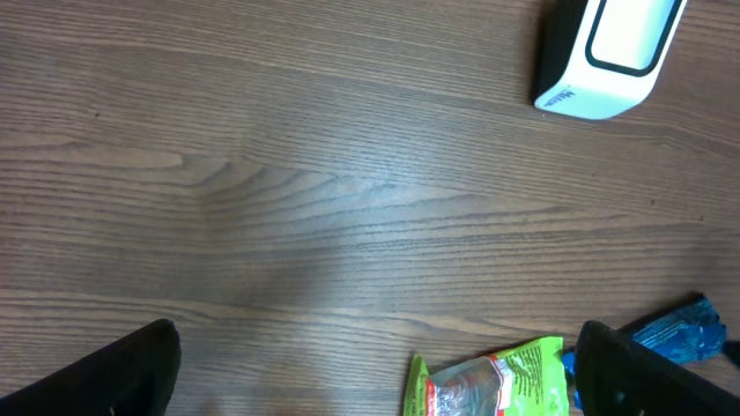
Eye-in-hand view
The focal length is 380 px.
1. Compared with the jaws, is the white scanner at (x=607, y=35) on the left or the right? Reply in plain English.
Looks like right.
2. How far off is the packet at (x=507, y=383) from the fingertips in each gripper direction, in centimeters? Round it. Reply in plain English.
Approximately 13 cm right, 23 cm down and 17 cm forward.
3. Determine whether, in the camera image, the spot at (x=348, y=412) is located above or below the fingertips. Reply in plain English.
In the camera image, the spot at (x=348, y=412) is below the fingertips.
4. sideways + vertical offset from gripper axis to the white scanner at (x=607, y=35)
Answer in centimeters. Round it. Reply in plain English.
The alignment correction needed for the white scanner at (x=607, y=35) in the end effector's frame is 20 cm right and 7 cm up.
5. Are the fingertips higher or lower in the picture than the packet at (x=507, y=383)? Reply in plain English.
The fingertips are higher in the picture.
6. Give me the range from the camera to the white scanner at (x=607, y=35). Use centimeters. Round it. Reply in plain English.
The white scanner at (x=607, y=35) sits about 32 cm away.
